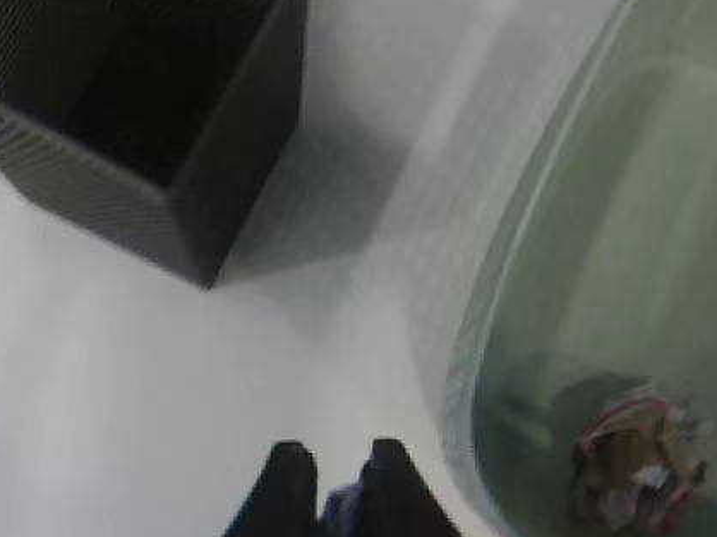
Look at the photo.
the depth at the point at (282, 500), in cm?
9.7 cm.

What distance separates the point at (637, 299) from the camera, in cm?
29.9 cm.

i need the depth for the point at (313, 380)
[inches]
11.2 in.

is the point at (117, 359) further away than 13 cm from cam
Yes.

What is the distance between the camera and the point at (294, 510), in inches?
3.7 in.

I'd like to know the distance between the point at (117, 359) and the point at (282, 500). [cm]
19.8 cm.

